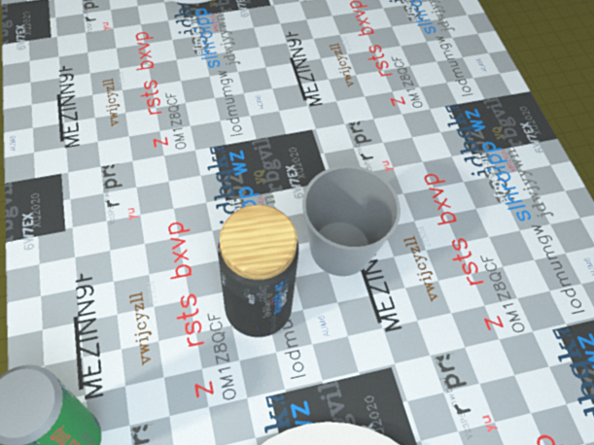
Q: Find the depth of the jar at (258, 269). Use mm. Leave out the unit.
A: 465
Q: Need depth of the cup at (348, 218) from the camera. Use mm. Leave out the unit.
A: 642
Q: Compute the depth of the can at (41, 420) in camera coordinates. Use mm. Leave out the unit.
A: 414
